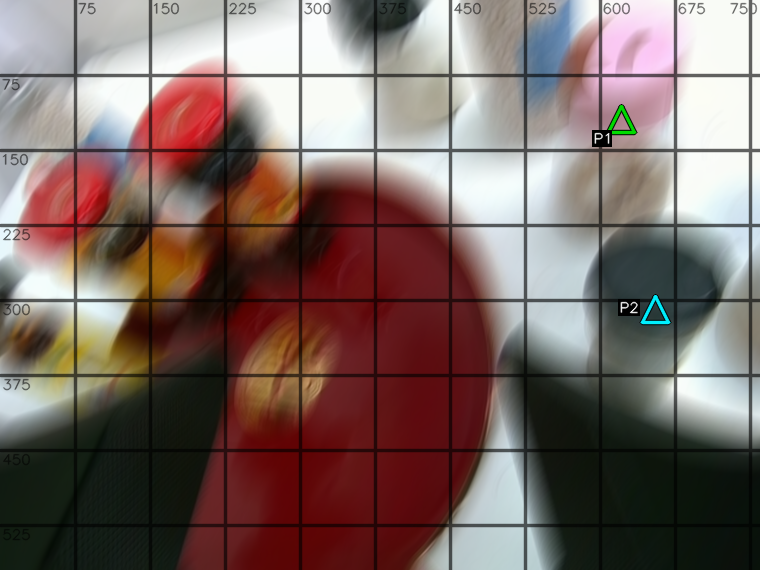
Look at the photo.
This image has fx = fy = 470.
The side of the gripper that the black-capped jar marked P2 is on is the right.
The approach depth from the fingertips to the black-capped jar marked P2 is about 12 mm.
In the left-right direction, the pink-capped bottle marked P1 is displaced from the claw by 111 mm to the right.
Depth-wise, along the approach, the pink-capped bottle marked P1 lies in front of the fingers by 106 mm.
